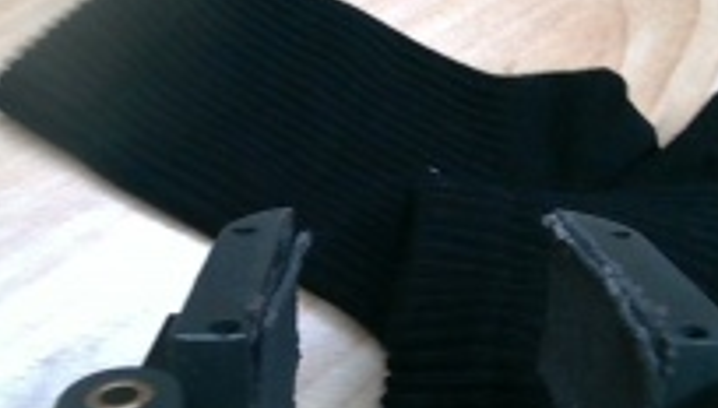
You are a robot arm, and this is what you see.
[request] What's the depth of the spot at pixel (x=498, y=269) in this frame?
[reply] about 5.6in
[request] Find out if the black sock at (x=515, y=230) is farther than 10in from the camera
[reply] no
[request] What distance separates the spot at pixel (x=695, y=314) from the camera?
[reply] about 3.0in
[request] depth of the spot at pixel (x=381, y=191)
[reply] about 6.6in
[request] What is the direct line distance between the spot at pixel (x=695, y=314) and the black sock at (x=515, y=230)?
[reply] about 2.9in
